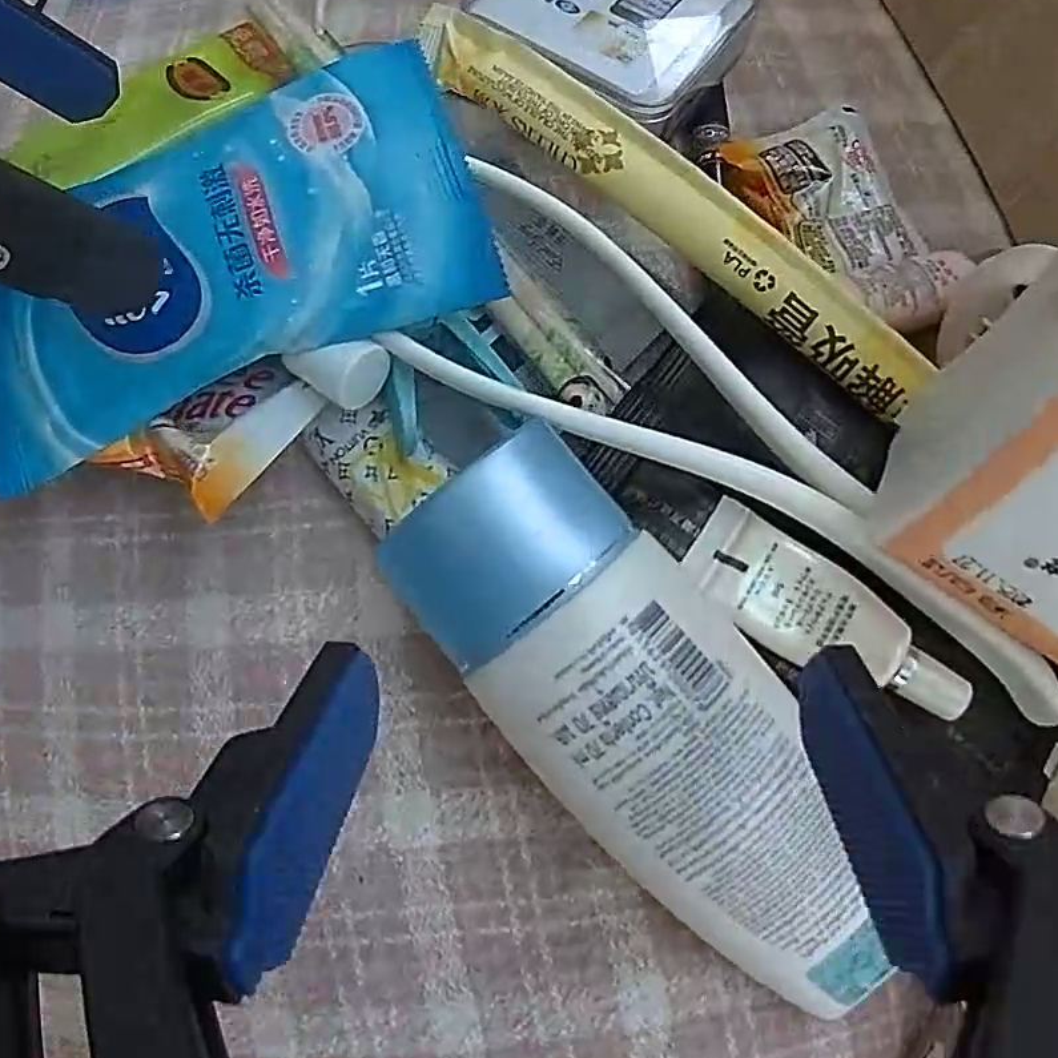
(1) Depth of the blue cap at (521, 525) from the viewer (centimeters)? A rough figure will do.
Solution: The depth is 14 cm.
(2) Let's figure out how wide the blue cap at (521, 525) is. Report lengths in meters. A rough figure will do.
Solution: I'd estimate 0.03 m.
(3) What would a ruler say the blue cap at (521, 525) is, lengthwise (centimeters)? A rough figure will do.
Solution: Estimated 4 cm.
